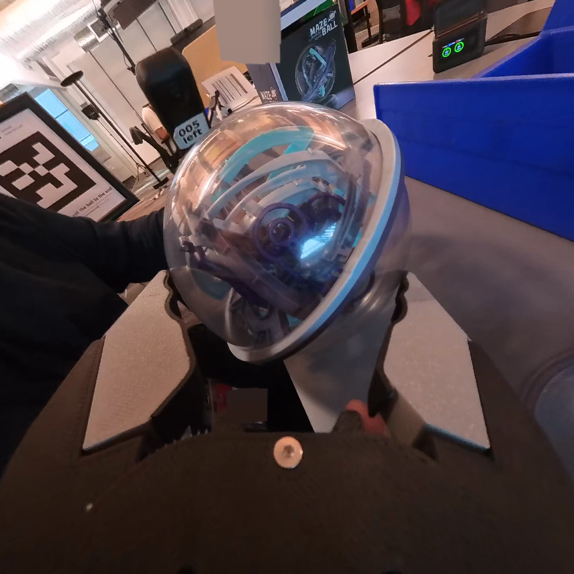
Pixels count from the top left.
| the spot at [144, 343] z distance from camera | 80 millimeters |
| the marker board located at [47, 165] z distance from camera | 594 millimeters |
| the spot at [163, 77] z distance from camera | 197 millimeters |
